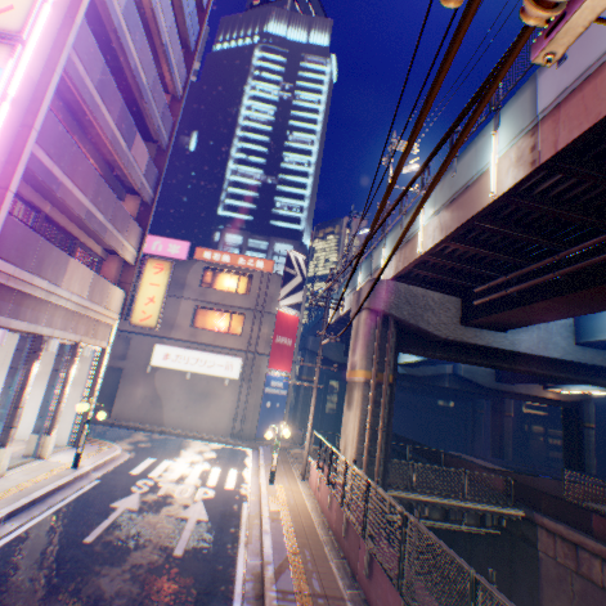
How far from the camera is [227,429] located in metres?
28.8

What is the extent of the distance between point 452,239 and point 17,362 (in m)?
14.7

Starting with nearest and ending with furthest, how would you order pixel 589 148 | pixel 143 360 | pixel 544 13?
pixel 544 13 < pixel 589 148 < pixel 143 360

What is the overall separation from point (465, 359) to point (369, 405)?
18.3 feet

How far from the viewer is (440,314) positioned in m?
19.0

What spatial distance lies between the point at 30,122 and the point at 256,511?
1338 cm

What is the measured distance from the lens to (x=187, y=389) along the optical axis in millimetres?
28887

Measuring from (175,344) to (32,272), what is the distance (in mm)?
18164

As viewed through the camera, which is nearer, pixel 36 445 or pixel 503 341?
pixel 36 445

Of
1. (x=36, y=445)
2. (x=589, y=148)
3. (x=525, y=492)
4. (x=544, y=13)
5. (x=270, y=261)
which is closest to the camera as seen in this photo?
(x=544, y=13)

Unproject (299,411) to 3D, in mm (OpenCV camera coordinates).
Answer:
(-433, 10895, 43781)

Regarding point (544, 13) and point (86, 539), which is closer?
point (544, 13)

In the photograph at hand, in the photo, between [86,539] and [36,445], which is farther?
[36,445]

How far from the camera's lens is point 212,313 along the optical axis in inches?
1202

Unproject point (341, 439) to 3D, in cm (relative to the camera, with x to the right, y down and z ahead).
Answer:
(184, 642, 2057)

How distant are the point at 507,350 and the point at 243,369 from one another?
16867mm

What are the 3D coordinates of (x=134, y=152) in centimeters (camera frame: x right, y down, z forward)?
(-717, -644, 1681)

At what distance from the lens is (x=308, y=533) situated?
12.6 meters

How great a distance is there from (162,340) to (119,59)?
1872cm

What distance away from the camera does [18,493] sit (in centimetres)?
1166

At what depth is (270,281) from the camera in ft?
101

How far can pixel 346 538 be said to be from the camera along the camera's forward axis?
11.4m

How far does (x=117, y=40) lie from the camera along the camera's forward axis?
13598 mm
